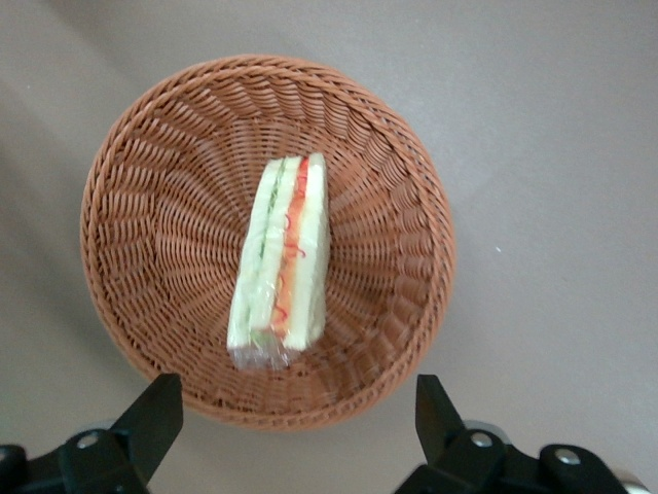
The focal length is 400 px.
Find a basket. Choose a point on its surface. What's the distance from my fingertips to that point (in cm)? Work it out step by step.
Where the fingertips would meet: at (302, 380), depth ≈ 16.3 cm
Basket: at (185, 154), depth ≈ 33.8 cm
Ahead = object depth - fingertip depth = 33.8 - 16.3 = 17.5 cm
Right of the fingertips ≈ -11.2 cm
Down from the fingertips ≈ -13.5 cm
Total distance = √(ahead² + right² + down²) = √(17.5² + (-11.2)² + (-13.5)²) = 24.8 cm
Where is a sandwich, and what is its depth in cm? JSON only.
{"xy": [282, 261], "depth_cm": 25.3}
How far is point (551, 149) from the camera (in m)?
0.32
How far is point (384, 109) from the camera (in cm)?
27.0
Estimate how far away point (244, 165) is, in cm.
33.3
